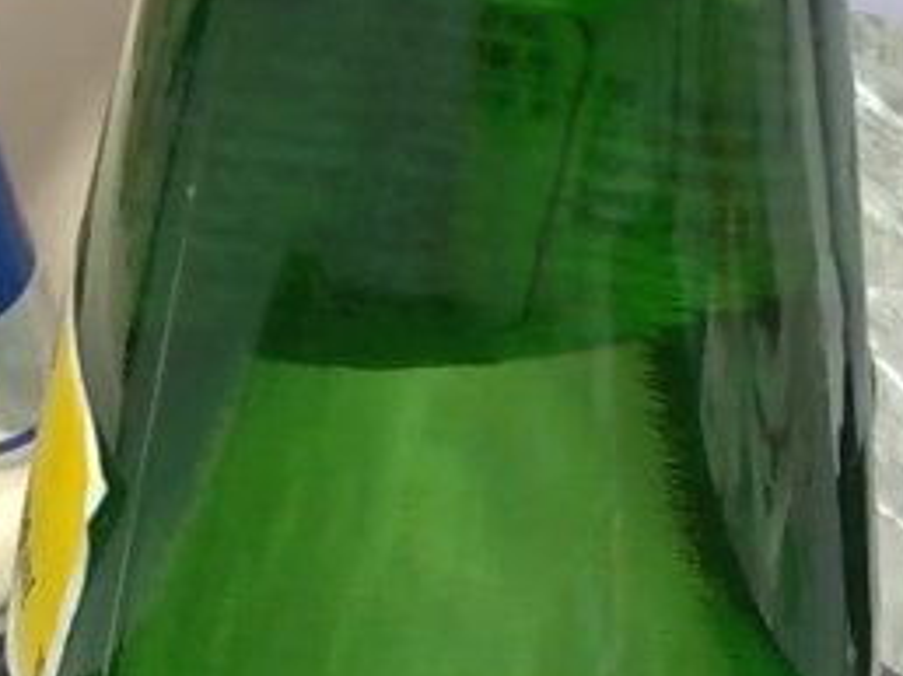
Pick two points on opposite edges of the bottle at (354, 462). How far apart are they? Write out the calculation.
Physical span ≈ 5.3 cm
Edges: (36, 462), (862, 462)
Span in the image = 862 - 36 = 826 px
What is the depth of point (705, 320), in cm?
7.6
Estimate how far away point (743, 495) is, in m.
0.081
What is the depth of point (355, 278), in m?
0.073
